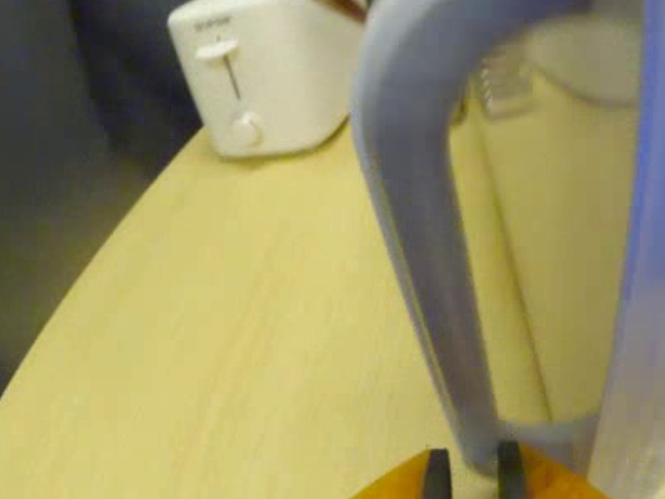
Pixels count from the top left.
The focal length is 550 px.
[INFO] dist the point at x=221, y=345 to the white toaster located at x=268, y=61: 26.6 centimeters
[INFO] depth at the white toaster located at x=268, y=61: 42.5 centimeters
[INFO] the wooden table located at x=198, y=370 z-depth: 30.2 centimeters
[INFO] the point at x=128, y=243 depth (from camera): 44.3 centimeters
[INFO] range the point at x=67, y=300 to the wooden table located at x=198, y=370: 17.1 centimeters
